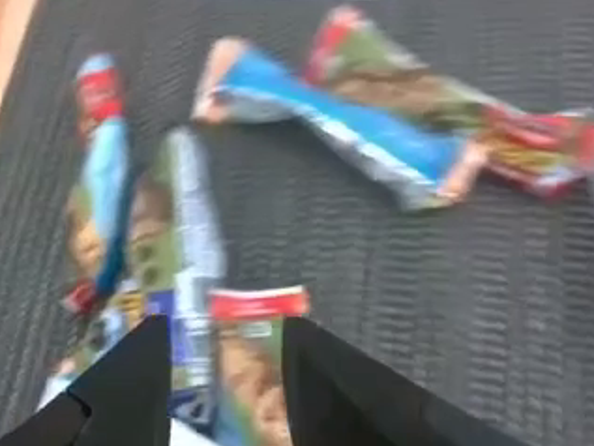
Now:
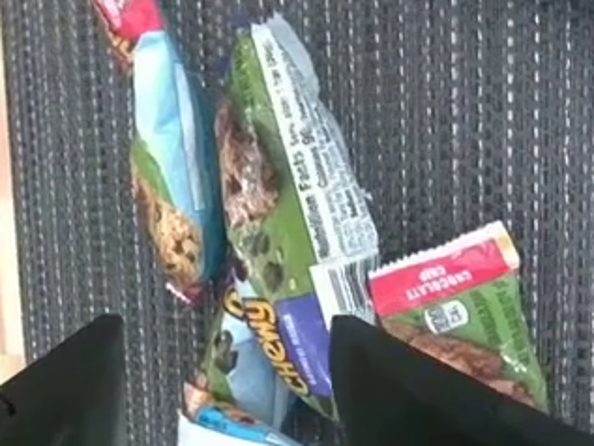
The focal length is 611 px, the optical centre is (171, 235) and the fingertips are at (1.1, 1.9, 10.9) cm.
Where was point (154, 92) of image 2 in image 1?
[103, 152]
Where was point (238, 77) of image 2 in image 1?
[160, 155]
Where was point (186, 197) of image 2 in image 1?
[103, 219]
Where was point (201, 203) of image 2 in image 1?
[111, 225]
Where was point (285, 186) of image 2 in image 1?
[171, 221]
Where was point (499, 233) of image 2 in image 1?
[300, 291]
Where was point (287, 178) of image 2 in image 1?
[174, 217]
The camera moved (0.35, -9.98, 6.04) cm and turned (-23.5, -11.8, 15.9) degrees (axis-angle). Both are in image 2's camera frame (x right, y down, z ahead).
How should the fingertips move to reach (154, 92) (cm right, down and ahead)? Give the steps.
Match in image 1: (103, 152)
Lens distortion: small
With the camera's turn undone = (103, 152) rotated by (23.5, 11.8, -15.9) degrees = (167, -123)
Shift in y = -123 − 92 = -215 px
Pixels from centre = -123 − 235 = -358 px
Depth = (focal length × move down − pixels from centre × move ahead) ÷ shift = (611 × (-9.98) − (-358) × 6.04) ÷ (-215) = (-6097.78 − (-2162.32)) ÷ (-215) = -3935.46 ÷ (-215) = 18.3 cm
Right of the camera = (x − centre x) × depth ÷ focal length = (154 − 171) × 18.3 ÷ 611 = -0.5 cm
Down from the camera = (y − centre y) × depth ÷ focal length = (92 − 235) × 18.3 ÷ 611 = -4.3 cm
Offset = (right, down, depth) − fingertips = (-0.5, -4.3, 18.3) − (1.1, 1.9, 10.9) = (-1.6, -6.2, 7.4) cm
Between the fingers? no
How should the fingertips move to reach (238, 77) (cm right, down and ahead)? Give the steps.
Match in image 1: (160, 155)
Lens distortion: small
With the camera's turn undone = (160, 155) rotated by (23.5, 11.8, -15.9) degrees = (231, -144)
Shift in y = -144 − 77 = -221 px
Pixels from centre = -144 − 235 = -379 px
Depth = (focal length × move down − pixels from centre × move ahead) ÷ shift = (611 × (-9.98) − (-379) × 6.04) ÷ (-221) = (-6097.78 − (-2289.16)) ÷ (-221) = -3808.62 ÷ (-221) = 17.2 cm
Right of the camera = (x − centre x) × depth ÷ focal length = (238 − 171) × 17.2 ÷ 611 = 1.9 cm
Down from the camera = (y − centre y) × depth ÷ focal length = (77 − 235) × 17.2 ÷ 611 = -4.4 cm
Offset = (right, down, depth) − fingertips = (1.9, -4.4, 17.2) − (1.1, 1.9, 10.9) = (0.8, -6.3, 6.3) cm
Between the fingers? no
